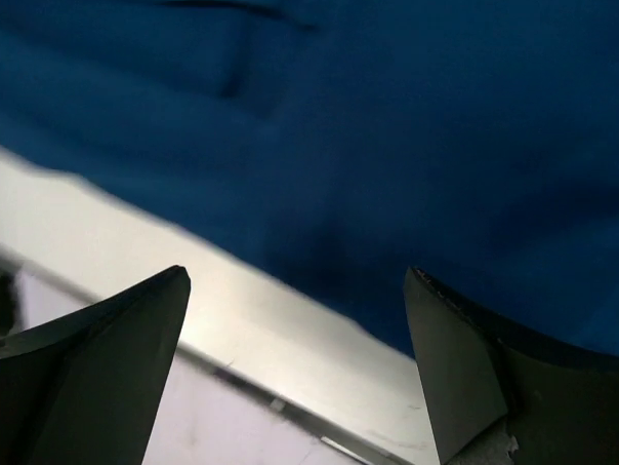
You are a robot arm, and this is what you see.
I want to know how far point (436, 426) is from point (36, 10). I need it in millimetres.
310 mm.

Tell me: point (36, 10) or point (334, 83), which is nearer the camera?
Point (334, 83).

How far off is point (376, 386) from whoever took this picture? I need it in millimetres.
237 mm.

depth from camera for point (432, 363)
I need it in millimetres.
117 mm.

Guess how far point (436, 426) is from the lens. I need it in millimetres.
115 mm.

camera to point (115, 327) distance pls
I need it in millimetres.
95 mm.

